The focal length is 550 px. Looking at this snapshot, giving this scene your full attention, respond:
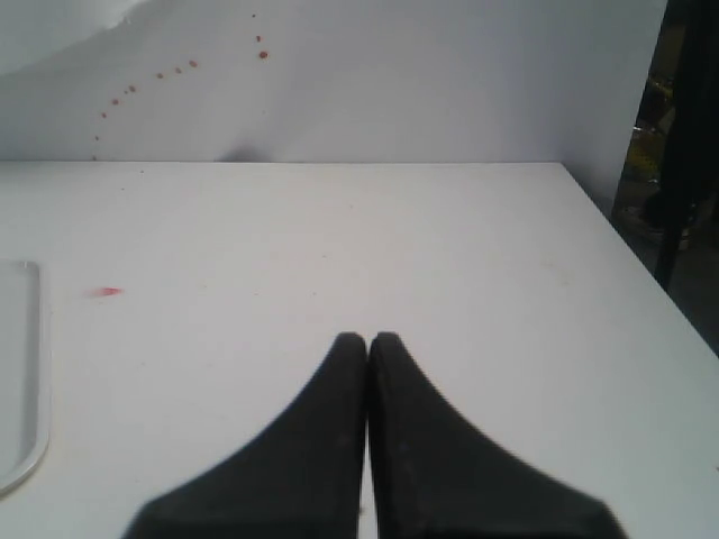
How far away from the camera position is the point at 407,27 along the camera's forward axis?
0.651 metres

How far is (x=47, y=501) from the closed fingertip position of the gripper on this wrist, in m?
0.273

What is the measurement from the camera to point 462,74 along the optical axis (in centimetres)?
68.2

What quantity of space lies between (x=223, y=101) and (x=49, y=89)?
0.211m

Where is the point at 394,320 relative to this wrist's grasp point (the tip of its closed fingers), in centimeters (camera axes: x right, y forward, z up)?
(2.8, 32.7, -2.7)

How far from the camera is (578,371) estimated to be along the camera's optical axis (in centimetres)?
39.9

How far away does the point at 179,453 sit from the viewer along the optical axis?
0.333 metres

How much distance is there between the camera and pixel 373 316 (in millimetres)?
451

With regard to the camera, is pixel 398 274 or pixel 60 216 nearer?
pixel 398 274

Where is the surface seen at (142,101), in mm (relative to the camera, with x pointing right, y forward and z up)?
(-271, 699, 181)

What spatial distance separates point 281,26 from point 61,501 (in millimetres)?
532

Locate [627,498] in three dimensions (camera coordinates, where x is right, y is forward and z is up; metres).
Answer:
(0.149, 0.310, -0.140)

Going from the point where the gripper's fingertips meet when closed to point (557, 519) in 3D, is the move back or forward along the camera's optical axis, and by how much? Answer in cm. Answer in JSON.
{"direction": "back", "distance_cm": 6.8}

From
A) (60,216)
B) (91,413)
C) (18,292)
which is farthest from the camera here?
(60,216)

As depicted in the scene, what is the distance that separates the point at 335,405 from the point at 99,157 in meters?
0.750

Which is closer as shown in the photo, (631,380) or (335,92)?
(631,380)

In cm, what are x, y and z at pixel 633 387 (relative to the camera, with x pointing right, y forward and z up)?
(18.9, 38.5, -9.8)

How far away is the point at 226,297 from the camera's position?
472 mm

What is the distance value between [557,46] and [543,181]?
0.160 meters

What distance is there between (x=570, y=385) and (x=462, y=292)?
125 millimetres

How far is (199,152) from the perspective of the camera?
0.736m

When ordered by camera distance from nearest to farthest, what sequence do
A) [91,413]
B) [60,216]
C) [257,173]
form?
[91,413] → [60,216] → [257,173]

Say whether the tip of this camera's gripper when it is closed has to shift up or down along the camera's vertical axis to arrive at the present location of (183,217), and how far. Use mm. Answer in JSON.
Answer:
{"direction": "up", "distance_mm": 65}

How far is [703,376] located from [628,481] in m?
0.125

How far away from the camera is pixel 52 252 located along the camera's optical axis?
535 millimetres

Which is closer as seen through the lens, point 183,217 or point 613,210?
point 183,217

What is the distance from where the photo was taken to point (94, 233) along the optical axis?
569mm
